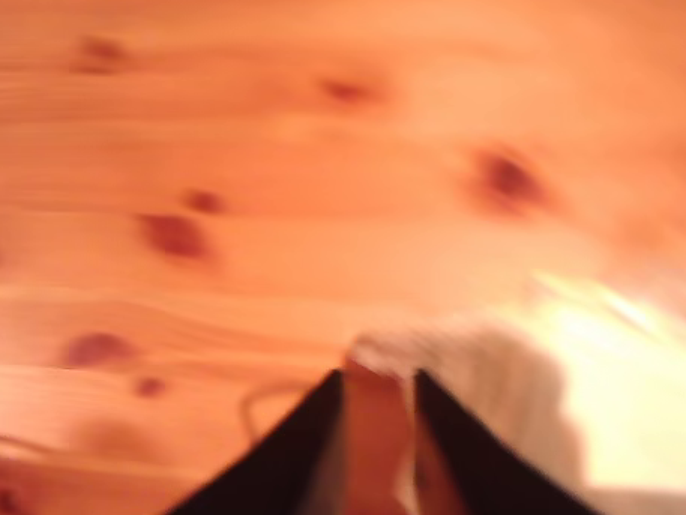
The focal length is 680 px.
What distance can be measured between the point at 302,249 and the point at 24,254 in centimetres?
17.7

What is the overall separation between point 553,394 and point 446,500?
9.98 inches

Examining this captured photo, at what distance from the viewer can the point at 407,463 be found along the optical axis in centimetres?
34.6

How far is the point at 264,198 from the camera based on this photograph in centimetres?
39.6

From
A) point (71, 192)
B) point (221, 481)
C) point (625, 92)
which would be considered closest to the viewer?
point (221, 481)

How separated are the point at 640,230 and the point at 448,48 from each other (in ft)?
0.48

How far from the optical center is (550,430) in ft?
1.09

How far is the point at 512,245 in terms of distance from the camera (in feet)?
1.17

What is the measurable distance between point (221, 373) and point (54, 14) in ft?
0.88

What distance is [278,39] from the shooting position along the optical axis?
1.360 ft

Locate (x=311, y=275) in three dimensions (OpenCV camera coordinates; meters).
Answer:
(-0.017, 0.010, 0.380)

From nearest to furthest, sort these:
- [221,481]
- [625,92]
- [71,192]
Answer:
[221,481], [625,92], [71,192]

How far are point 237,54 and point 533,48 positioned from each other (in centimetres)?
17.6

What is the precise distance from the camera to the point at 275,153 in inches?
15.76

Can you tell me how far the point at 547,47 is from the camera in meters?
0.37

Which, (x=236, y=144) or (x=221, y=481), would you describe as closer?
(x=221, y=481)

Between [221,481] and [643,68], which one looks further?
[643,68]

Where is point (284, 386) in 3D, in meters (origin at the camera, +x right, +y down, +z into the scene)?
(-0.031, 0.070, 0.370)

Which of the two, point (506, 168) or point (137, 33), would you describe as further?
point (137, 33)

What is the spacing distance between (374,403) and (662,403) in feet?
0.46

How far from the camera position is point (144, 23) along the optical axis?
440 millimetres

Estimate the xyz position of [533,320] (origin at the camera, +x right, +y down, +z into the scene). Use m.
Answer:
(0.096, 0.032, 0.343)

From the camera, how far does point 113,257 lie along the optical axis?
1.351ft
